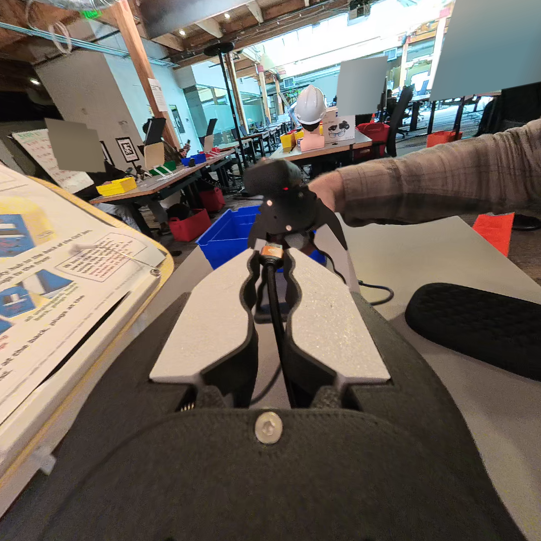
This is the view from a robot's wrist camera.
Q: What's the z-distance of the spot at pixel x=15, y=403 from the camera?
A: ~15.6 centimeters
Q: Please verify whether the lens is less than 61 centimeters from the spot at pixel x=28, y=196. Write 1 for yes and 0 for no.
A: 1
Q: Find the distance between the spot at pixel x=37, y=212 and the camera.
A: ~26.6 centimeters
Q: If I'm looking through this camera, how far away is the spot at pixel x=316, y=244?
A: ~27.0 centimeters
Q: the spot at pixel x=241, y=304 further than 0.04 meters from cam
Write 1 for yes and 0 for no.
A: 1
